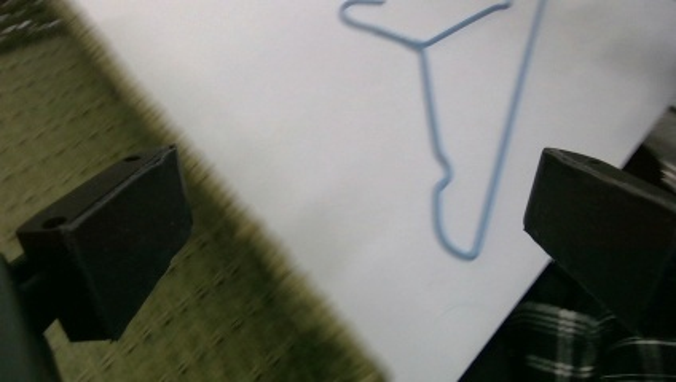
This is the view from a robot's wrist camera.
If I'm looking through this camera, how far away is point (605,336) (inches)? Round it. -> 10 inches
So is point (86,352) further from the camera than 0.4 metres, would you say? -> no
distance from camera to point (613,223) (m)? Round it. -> 0.07 metres
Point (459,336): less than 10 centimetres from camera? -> no
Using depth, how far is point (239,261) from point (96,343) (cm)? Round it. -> 8 centimetres
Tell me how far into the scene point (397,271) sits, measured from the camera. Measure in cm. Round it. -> 22 centimetres
